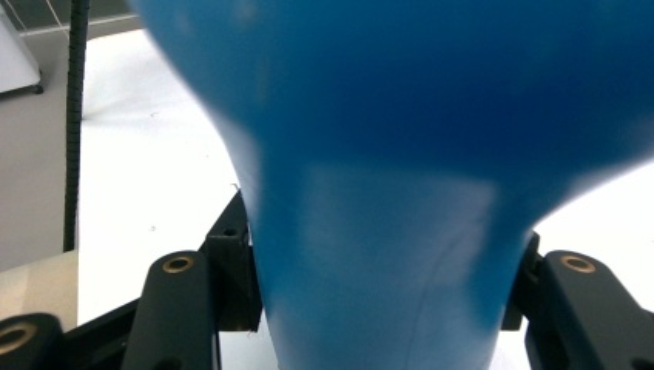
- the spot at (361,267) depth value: 5.8 cm
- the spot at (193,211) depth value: 21.4 cm
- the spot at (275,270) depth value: 6.8 cm
